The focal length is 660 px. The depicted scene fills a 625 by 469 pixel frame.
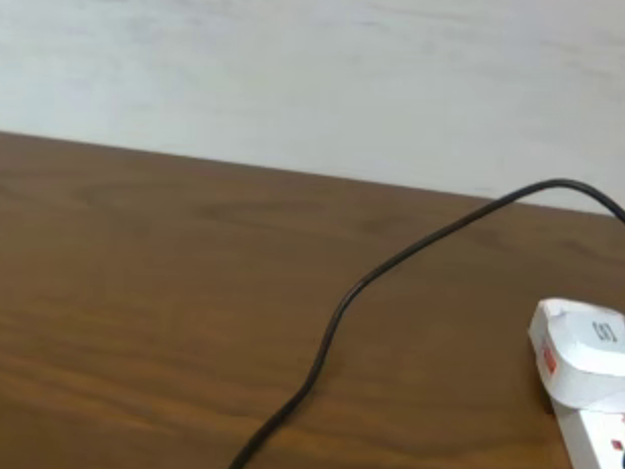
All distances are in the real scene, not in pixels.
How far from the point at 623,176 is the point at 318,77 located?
0.906ft

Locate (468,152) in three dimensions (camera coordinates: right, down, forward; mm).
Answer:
(135, -71, 584)

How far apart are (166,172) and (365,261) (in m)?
0.210

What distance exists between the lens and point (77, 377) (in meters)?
0.346

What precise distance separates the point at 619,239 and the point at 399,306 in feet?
0.767

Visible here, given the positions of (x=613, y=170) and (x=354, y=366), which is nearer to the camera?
(x=354, y=366)

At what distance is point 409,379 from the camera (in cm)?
37.4

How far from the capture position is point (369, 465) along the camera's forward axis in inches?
12.37

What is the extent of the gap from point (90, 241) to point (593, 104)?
1.366 ft

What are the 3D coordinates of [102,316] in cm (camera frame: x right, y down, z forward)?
(-12.9, 5.0, 39.5)

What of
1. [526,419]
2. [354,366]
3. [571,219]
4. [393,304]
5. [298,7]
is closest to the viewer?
[526,419]

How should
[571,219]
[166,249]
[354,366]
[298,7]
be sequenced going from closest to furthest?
[354,366], [166,249], [298,7], [571,219]

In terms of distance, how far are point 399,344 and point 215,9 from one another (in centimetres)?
32.6

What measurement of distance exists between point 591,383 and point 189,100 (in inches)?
16.20

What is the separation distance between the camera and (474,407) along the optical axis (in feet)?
1.177

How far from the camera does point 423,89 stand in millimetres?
564

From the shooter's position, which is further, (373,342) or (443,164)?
(443,164)

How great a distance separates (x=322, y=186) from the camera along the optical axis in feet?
1.940

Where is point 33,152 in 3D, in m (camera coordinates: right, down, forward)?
(-0.257, -0.075, 0.592)

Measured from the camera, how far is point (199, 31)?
1.847 feet

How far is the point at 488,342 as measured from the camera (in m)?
0.411

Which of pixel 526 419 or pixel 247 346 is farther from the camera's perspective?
pixel 247 346

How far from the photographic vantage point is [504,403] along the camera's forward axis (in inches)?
14.29
